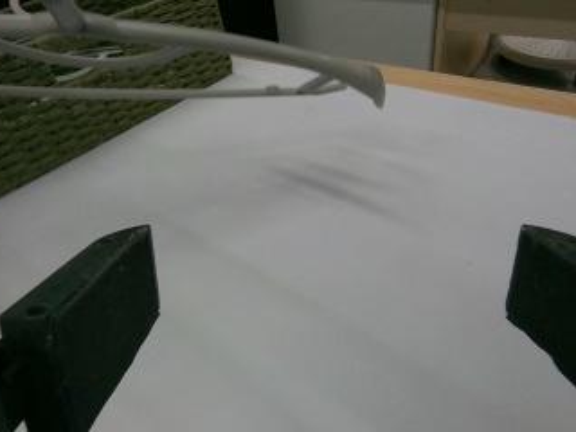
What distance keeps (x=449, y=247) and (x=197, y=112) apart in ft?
1.145

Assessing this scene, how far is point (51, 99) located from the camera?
407 mm

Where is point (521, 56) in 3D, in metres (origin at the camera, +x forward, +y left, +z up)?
(1.603, -0.976, 0.667)

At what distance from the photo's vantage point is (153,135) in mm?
459

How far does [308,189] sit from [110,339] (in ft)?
0.896

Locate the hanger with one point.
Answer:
[150,40]

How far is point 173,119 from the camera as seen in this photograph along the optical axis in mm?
484

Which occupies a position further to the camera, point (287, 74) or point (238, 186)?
point (287, 74)

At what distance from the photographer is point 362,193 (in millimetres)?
324

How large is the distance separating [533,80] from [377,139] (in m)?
1.655

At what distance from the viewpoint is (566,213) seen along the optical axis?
0.275 m

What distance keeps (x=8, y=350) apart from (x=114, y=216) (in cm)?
31.2

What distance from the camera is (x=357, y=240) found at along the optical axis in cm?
28.6

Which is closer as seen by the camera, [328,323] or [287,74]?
[328,323]

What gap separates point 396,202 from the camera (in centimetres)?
31.0

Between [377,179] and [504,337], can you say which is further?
[377,179]

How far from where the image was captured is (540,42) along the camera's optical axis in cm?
160.2

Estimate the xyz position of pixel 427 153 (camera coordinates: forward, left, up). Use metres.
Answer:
(0.351, -0.127, 0.056)
